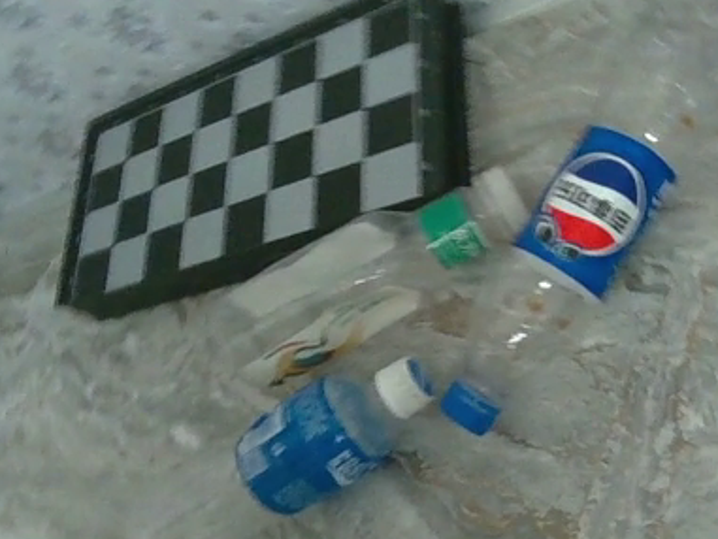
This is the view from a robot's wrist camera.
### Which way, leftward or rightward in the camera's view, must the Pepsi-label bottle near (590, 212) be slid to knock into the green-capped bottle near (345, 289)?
leftward

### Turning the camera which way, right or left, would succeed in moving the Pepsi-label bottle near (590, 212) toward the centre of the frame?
right

